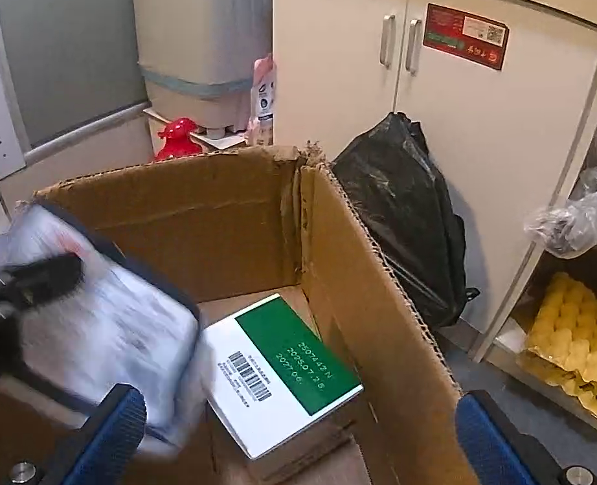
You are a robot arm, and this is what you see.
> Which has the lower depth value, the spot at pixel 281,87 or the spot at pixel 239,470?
spot at pixel 239,470
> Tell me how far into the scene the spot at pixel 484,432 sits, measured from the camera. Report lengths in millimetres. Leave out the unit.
85
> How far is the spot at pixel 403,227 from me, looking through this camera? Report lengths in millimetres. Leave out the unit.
658
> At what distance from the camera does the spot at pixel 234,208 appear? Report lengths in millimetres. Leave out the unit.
308
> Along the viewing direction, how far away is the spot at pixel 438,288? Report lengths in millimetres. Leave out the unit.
653
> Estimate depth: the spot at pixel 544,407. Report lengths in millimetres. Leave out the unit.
744
